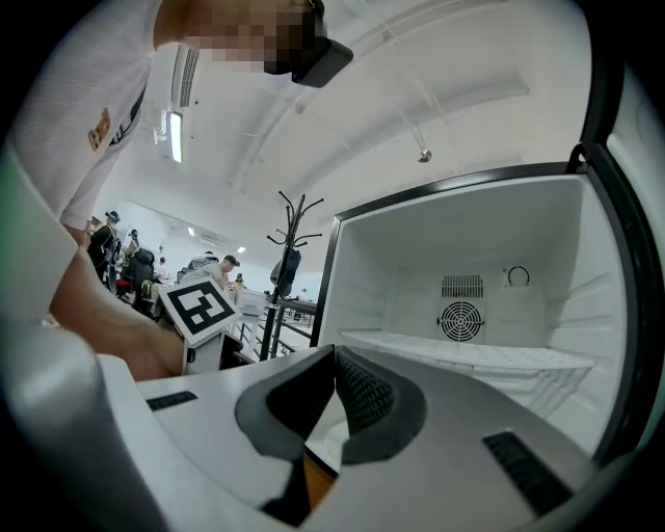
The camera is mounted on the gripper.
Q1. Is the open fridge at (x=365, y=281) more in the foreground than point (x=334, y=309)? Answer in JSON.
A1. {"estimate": false}

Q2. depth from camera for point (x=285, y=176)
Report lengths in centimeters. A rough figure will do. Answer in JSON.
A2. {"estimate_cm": 315}

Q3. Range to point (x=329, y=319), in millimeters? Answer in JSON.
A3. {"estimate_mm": 259}

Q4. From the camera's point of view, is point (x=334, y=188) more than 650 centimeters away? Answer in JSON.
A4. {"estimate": false}

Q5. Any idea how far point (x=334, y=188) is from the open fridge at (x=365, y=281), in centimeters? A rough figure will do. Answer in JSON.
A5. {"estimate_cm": 356}

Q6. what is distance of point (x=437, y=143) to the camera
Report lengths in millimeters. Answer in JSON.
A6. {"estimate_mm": 1919}

